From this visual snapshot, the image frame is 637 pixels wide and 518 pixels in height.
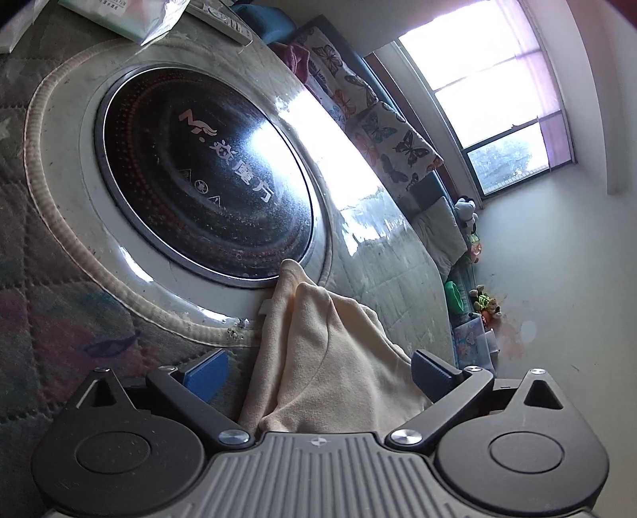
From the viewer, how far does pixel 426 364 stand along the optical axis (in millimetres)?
117

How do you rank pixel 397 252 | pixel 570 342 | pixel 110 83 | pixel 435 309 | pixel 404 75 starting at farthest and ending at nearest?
1. pixel 404 75
2. pixel 570 342
3. pixel 435 309
4. pixel 397 252
5. pixel 110 83

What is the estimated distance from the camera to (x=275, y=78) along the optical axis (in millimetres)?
359

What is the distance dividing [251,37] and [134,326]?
420 millimetres

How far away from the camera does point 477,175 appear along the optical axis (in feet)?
8.990

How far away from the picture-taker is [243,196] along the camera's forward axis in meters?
0.226

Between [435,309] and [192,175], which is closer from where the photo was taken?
[192,175]

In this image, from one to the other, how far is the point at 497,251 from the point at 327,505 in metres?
2.969

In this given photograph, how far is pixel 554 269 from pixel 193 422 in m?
2.757

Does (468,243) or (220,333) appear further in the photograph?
(468,243)

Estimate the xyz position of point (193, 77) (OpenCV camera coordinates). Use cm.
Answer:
(-12.4, -19.4, 21.4)

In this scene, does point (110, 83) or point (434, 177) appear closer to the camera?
point (110, 83)

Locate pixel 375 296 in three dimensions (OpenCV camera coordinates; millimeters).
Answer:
(66, 21, 356)

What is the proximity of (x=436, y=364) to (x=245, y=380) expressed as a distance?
110 mm

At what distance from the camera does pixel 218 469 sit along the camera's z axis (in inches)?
1.94

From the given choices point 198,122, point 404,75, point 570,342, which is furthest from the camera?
point 404,75

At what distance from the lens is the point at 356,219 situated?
395 mm

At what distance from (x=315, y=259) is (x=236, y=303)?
11.6cm

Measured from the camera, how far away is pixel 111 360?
0.104 metres

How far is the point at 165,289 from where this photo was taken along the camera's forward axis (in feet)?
0.472

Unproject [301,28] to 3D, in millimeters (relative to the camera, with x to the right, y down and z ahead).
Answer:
(-112, -1437, 1223)

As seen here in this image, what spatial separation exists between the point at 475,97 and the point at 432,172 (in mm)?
1151

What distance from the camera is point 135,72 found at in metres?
0.157
